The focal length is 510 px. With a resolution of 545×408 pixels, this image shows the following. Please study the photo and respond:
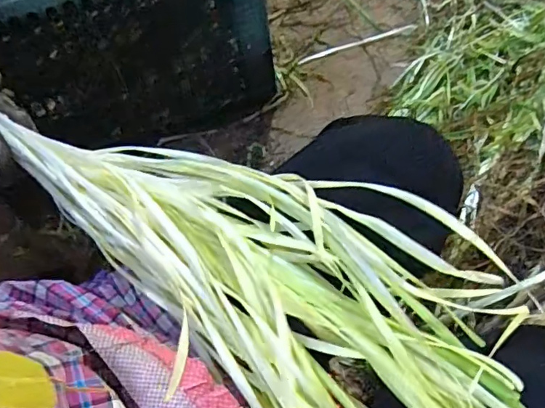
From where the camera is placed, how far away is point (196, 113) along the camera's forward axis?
0.899m

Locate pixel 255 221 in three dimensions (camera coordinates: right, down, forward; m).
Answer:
(-0.012, 0.016, 0.395)

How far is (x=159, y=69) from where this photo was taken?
0.830m

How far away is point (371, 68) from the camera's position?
97.5cm

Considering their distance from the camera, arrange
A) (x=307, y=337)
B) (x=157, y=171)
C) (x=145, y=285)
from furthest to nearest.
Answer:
(x=157, y=171) > (x=145, y=285) > (x=307, y=337)

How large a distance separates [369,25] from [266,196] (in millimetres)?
714

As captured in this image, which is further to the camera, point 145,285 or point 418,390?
point 145,285

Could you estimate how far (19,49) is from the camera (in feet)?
2.422

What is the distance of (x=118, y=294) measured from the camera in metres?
0.418

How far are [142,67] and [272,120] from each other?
0.739 feet

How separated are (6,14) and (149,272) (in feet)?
1.421

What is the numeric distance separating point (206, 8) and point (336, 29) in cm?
33.1

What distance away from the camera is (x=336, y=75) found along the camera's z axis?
97.2 cm

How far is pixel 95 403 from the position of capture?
0.863ft

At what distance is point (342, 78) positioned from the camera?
0.970 metres

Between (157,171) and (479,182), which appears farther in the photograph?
(479,182)

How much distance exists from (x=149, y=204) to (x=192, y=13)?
1.401 ft

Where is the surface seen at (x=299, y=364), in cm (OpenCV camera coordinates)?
(1.8, 10.6, 32.4)

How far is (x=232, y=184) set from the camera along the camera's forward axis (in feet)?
1.350

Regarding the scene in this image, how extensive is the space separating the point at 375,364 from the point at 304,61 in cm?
73.7

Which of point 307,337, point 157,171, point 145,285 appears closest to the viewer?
point 307,337

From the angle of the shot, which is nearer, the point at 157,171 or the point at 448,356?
the point at 448,356

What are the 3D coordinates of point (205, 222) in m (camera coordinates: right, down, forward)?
(-0.051, 0.017, 0.403)
